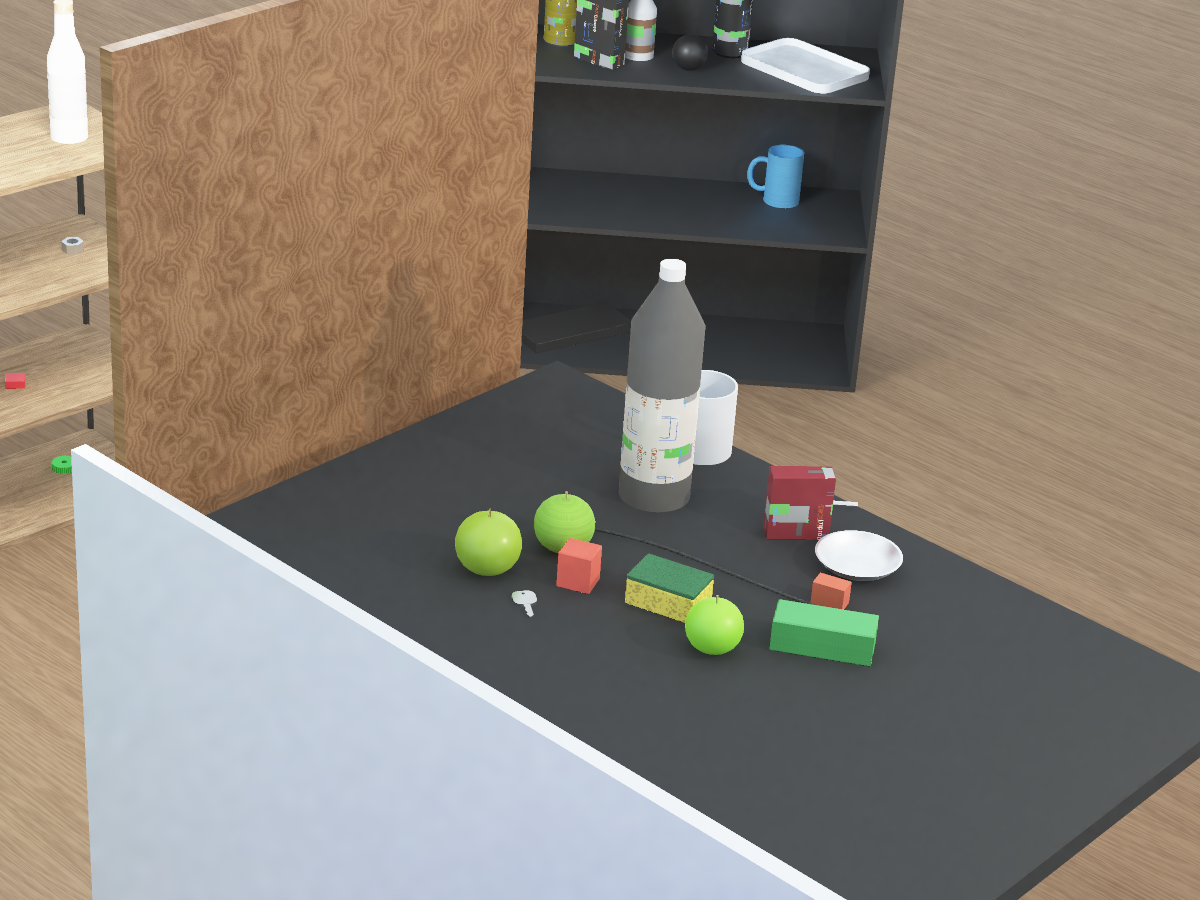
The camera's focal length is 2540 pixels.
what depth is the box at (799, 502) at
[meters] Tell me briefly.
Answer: Looks like 3.01 meters.
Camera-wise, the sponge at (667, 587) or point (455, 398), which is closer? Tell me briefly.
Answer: The sponge at (667, 587) is closest.
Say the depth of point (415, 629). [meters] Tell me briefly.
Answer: Maybe 2.82 meters.
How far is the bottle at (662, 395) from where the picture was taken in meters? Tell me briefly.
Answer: It's roughly 2.99 meters from the lens.
